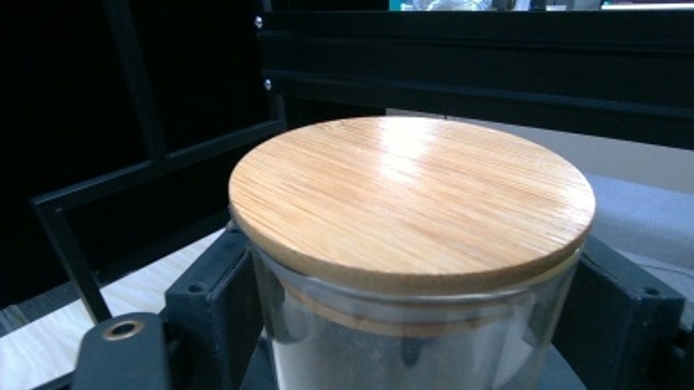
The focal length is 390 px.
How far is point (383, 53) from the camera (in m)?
0.28
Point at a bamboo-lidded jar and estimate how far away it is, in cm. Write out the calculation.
Position in the image: (413, 217)
Edge pixels: (259, 276), (571, 273)
Size in the image = √((571 − 259)² + (276 − 273)²) = 312 px
Actual size ≈ 5.1 cm
Distance = focal length × actual size ÷ size in the image = 390 × 5.1 ÷ 312 = 6.4 cm
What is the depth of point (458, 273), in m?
0.05
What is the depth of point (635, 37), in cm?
19.8
